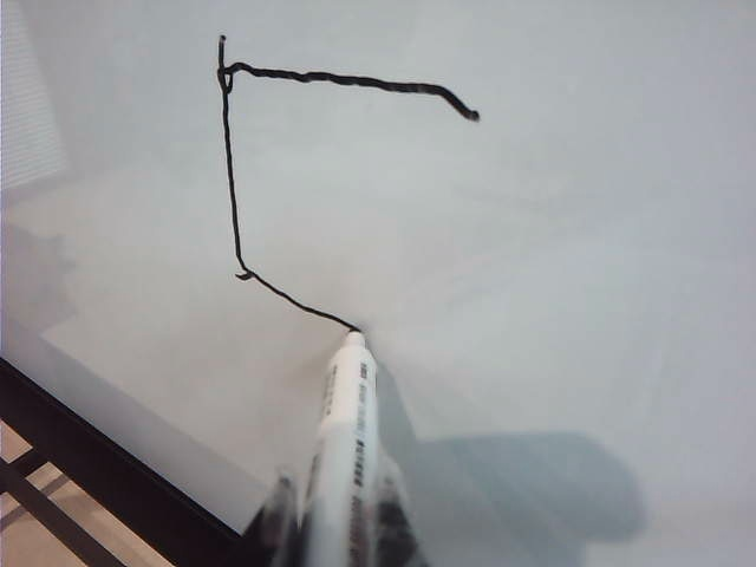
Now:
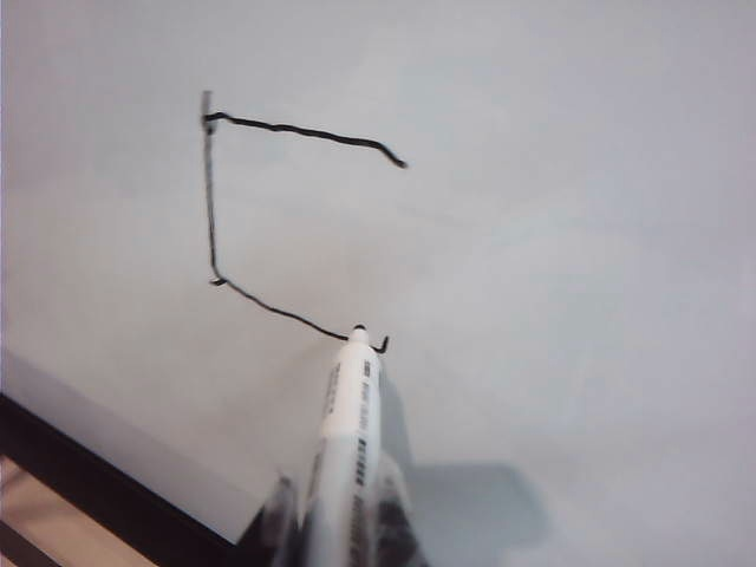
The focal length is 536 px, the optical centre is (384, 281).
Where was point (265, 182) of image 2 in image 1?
[291, 154]
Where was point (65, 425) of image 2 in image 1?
[103, 425]
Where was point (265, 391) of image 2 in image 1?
[301, 400]
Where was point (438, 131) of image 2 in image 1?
[515, 69]
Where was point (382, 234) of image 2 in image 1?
[436, 214]
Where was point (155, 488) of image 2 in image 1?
[193, 494]
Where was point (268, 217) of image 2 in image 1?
[296, 198]
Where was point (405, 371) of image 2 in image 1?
[467, 384]
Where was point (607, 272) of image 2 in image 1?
out of view
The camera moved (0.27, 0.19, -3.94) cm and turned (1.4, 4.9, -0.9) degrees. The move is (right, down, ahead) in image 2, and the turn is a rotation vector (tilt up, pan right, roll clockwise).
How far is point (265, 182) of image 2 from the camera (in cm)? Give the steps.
Same point in image 1: (291, 154)
Lens distortion: small
With the camera's turn undone = (291, 154) rotated by (-1.4, -4.9, 0.9) degrees = (246, 164)
Parallax in x = 246 - 265 = -19 px
Pixels from centre = 246 - 384 = -138 px
Depth = (focal length * move right - pixels from centre * move ahead) / parallax = (536 * 0.27 - (-138) * (-3.94)) / (-19) = (144.72 - 543.72) / (-19) = -399 / (-19) = 21.0 cm
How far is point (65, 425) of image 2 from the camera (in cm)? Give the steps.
Same point in image 1: (103, 425)
Lens distortion: small
With the camera's turn undone = (103, 425) rotated by (-1.4, -4.9, 0.9) degrees = (37, 442)
Parallax in x = 37 - 65 = -28 px
Pixels from centre = 37 - 384 = -347 px
Depth = (focal length * move right - pixels from centre * move ahead) / parallax = (536 * 0.27 - (-347) * (-3.94)) / (-28) = (144.72 - 1367.18) / (-28) = -1222.46 / (-28) = 43.7 cm
